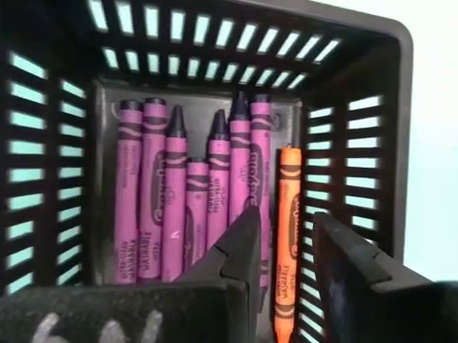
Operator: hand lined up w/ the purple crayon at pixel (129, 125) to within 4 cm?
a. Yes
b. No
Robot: b
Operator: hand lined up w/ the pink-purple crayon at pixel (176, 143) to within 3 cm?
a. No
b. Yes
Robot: a
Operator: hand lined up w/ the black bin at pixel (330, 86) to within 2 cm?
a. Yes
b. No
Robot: b
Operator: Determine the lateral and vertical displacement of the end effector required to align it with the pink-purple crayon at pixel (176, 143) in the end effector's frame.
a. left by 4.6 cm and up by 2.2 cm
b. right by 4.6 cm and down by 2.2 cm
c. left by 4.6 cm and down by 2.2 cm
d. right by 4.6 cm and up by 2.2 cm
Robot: a
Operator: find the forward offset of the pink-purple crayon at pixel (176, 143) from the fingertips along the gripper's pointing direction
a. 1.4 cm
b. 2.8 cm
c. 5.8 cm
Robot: b
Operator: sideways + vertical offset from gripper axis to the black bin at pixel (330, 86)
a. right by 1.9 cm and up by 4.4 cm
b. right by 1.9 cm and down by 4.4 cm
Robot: a
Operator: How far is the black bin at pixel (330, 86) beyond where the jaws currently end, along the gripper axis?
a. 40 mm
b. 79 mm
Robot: a
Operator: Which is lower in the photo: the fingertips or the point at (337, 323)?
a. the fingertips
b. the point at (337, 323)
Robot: b
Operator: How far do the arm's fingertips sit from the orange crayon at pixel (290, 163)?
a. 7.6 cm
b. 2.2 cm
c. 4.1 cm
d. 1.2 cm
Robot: c
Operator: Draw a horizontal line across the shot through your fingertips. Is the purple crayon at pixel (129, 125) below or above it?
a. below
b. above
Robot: b
